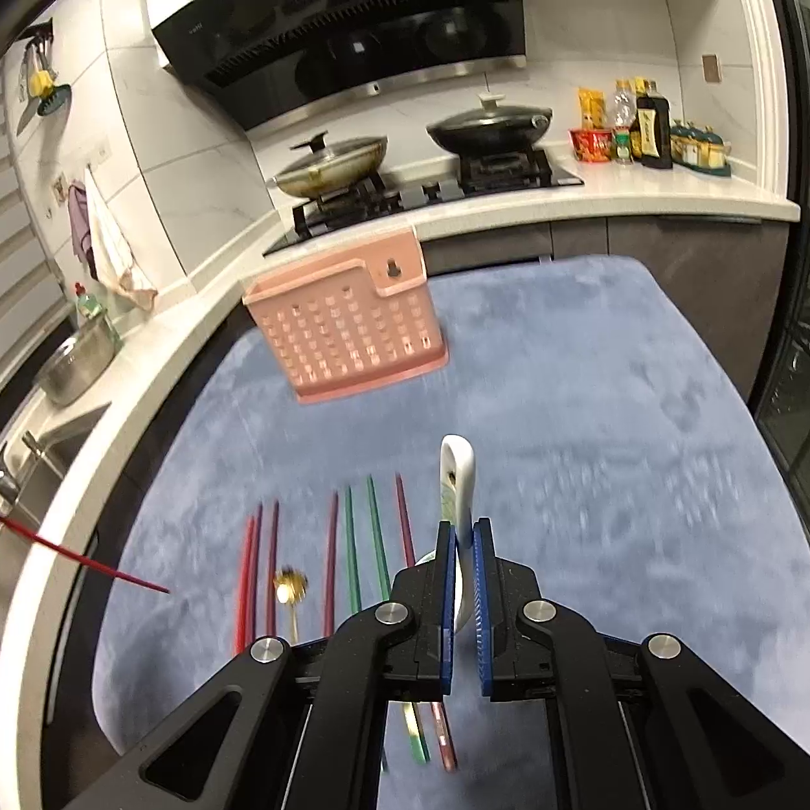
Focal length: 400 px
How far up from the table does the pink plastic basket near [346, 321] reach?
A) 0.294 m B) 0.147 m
B
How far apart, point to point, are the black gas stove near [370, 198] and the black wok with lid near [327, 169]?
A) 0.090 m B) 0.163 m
B
